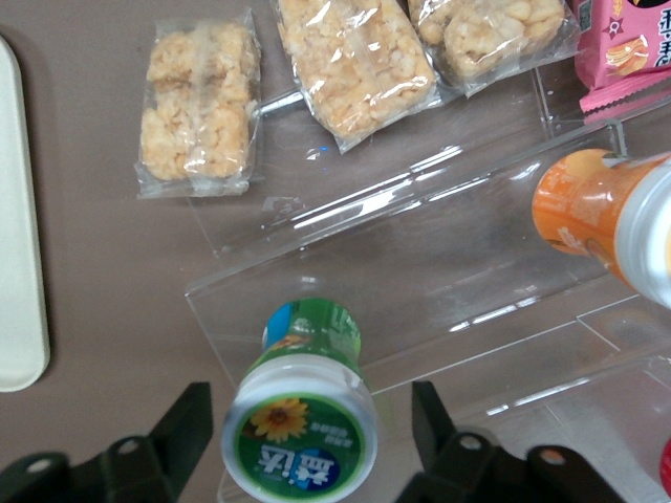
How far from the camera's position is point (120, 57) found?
0.27 meters

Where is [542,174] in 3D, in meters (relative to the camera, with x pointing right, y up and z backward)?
(0.104, 0.040, -0.206)

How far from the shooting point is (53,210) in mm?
290

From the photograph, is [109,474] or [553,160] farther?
[553,160]

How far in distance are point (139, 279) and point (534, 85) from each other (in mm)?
310

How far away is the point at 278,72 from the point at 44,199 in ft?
0.63

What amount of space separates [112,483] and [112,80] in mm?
269

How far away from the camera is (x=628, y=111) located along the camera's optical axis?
0.20 meters

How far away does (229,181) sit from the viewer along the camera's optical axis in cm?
23.2

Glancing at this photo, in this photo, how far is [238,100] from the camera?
9.29 inches

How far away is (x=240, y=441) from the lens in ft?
0.45

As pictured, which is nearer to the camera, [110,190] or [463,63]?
[463,63]

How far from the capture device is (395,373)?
1.054ft

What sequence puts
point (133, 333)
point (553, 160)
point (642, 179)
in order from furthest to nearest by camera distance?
point (133, 333) → point (553, 160) → point (642, 179)

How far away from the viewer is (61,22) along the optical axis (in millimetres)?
261

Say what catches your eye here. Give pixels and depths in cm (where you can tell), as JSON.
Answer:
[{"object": "orange gum bottle", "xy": [608, 210], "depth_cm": 14.2}, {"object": "green gum", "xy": [302, 419], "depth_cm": 13.5}, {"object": "clear acrylic step rack", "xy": [440, 283]}]

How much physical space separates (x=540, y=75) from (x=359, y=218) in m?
0.15

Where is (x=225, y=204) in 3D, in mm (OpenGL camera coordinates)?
(-81, 34, -288)
